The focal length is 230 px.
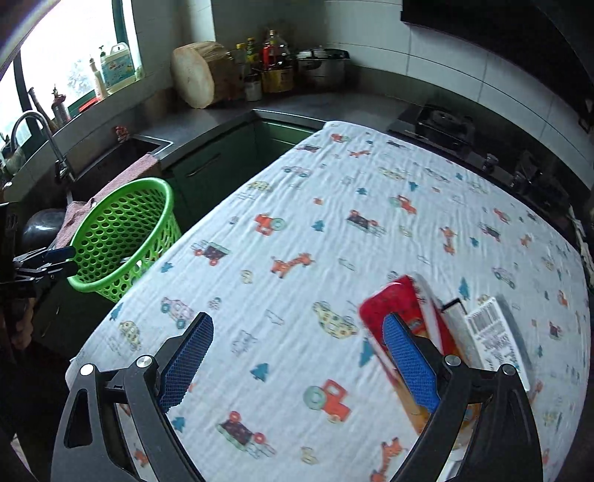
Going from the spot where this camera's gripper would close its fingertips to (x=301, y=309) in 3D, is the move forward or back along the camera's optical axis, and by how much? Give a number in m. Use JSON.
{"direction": "forward", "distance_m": 0.102}

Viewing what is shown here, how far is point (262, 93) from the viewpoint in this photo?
763 mm

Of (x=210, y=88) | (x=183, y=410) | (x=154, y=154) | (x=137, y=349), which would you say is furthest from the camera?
(x=210, y=88)

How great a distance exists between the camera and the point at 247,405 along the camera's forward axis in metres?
0.173

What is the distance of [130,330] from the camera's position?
215 mm

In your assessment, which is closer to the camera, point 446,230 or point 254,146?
point 446,230

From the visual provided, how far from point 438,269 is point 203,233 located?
1.041ft

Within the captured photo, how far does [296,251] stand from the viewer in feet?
0.906

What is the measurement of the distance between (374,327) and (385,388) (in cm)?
7.3

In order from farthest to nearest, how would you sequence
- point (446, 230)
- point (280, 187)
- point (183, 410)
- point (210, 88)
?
point (210, 88) > point (280, 187) > point (446, 230) > point (183, 410)

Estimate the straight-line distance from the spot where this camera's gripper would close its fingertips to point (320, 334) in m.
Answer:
0.098

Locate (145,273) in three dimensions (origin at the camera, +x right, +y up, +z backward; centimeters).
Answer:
(-20.8, -2.9, -26.4)

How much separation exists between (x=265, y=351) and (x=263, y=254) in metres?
0.117

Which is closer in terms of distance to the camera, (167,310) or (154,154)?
(167,310)

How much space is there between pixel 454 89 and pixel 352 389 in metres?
1.073

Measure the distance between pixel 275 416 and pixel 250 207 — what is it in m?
0.271

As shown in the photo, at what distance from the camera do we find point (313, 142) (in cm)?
44.3

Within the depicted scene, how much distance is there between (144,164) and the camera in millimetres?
484

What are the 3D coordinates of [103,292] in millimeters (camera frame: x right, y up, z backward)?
(-327, -68, -281)

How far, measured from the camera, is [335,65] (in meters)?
0.686

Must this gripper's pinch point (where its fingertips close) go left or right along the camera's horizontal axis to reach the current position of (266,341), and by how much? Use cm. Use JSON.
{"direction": "left", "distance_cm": 3.1}

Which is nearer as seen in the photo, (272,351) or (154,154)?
(272,351)

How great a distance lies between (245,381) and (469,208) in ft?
1.387

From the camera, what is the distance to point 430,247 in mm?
269

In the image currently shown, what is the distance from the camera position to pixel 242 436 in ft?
0.507

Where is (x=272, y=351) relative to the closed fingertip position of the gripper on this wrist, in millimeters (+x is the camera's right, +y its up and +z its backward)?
(-24, -60, -77)

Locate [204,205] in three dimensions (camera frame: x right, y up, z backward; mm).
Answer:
(-305, 156, -706)
